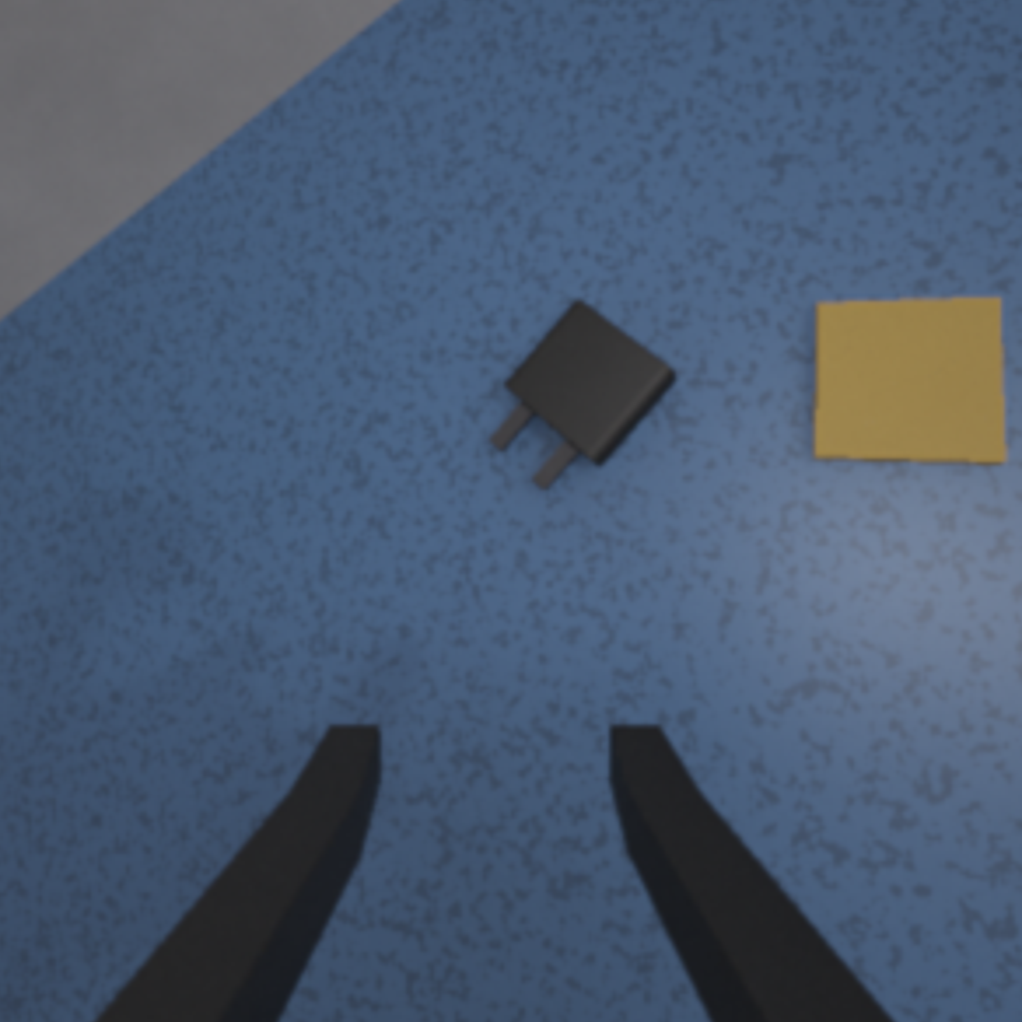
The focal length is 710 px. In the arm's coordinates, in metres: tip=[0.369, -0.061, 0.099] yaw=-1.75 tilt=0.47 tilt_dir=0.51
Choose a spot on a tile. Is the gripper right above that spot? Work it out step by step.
Tile: at (911, 383)
Going straight down, the gripper lands at: (610, 671)
Gap right in the picture: about 0.098 m
Gap up in the picture: about 0.090 m
Picture right, in the arm's axes = (cos(yaw), sin(yaw)) = (cos(-1.75), sin(-1.75)) = (-0.178, -0.984)
Picture up, in the arm's axes = (-sin(yaw), cos(yaw)) = (0.984, -0.178)
Move = gap right * picture right + gap up * picture up = 0.098 * (-0.178, -0.984) + 0.090 * (0.984, -0.178) = (0.071, -0.112) m
Target = tip + move = (0.369, -0.061) + (0.071, -0.112) = (0.440, -0.173) m
Length of the move = sqrt(0.071^2 + (-0.112)^2) = 0.133 m
Lined up (within 0.02 m)? 0.133 >= 0.02, so no
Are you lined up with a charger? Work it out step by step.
Charger: at (582, 390)
Going straight down, the gripper lands at: (610, 671)
Gap right in the picture: about -0.005 m
Gap up in the picture: about 0.094 m
Picture right, in the arm's axes = (cos(yaw), sin(yaw)) = (cos(-1.75), sin(-1.75)) = (-0.178, -0.984)
Picture up, in the arm's axes = (-sin(yaw), cos(yaw)) = (0.984, -0.178)
Move = gap right * picture right + gap up * picture up = -0.005 * (-0.178, -0.984) + 0.094 * (0.984, -0.178) = (0.093, -0.012) m
Target = tip + move = (0.369, -0.061) + (0.093, -0.012) = (0.462, -0.073) m
Length of the move = sqrt(0.093^2 + (-0.012)^2) = 0.094 m
Lined up (within 0.02 m)? 0.094 >= 0.02, so no
